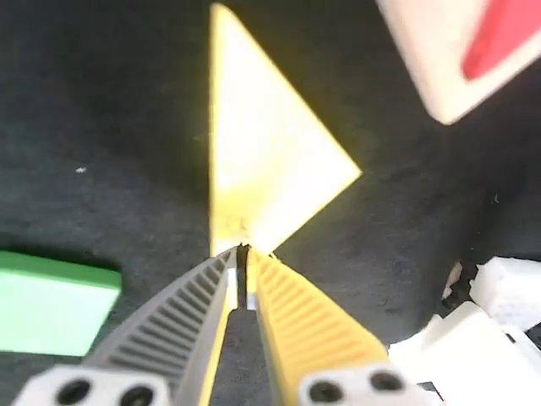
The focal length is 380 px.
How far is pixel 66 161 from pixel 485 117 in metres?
0.142

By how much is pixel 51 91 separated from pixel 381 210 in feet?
0.396

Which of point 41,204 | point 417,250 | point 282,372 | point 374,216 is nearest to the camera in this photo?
point 282,372

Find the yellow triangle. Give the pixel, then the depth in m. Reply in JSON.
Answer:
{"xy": [261, 152], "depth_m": 0.118}

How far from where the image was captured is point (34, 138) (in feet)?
0.319

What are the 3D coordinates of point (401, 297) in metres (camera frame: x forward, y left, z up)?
(0.202, -0.073, -0.052)

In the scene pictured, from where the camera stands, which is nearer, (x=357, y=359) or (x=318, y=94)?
(x=357, y=359)

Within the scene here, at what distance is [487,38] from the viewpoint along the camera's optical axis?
4.53 inches

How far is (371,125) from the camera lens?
0.419ft

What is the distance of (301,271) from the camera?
0.162m

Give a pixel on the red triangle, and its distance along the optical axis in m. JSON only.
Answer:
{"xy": [507, 38], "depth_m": 0.116}

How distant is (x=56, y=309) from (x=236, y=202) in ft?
0.215

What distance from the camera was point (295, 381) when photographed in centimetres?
7.7

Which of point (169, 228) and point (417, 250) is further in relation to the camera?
point (417, 250)

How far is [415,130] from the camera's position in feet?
0.443

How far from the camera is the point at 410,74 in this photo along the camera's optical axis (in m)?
0.121

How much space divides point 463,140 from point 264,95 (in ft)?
0.280

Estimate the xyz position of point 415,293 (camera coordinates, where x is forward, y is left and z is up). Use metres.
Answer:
(0.203, -0.081, -0.050)

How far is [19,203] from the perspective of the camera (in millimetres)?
106
